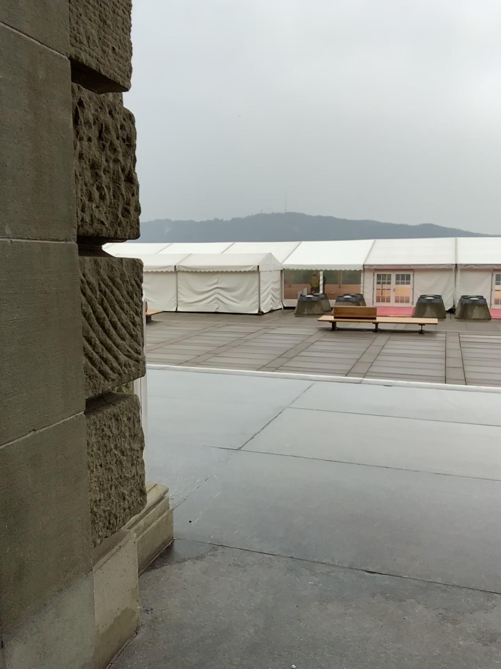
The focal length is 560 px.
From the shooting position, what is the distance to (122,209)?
5.96 feet

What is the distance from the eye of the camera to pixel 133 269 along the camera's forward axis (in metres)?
1.99

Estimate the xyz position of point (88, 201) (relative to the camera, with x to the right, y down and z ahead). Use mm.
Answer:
(-503, -405, 1720)

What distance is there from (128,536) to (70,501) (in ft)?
1.58

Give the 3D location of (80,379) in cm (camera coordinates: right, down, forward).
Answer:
(-51, 14, 167)

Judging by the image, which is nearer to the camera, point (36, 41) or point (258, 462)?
point (36, 41)

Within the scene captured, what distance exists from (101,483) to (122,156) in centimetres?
108

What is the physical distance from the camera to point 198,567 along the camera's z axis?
2.59 meters

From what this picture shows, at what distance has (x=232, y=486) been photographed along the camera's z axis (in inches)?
139

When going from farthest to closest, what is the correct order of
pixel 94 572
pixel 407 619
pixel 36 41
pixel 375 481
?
1. pixel 375 481
2. pixel 407 619
3. pixel 94 572
4. pixel 36 41

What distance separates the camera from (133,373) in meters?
2.02

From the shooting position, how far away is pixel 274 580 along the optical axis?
97.6 inches

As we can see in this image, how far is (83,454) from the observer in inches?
67.2

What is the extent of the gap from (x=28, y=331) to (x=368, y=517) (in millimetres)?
2275

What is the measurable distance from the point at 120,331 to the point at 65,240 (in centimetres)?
42

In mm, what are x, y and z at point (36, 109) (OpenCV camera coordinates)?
(-561, -581, 1455)

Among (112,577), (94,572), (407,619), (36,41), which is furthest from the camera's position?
(407,619)

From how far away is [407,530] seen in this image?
115 inches

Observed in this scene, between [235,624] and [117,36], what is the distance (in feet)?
7.04

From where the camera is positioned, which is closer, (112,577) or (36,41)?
(36,41)

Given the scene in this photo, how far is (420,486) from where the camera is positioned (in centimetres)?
349

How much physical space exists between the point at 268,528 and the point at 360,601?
74cm
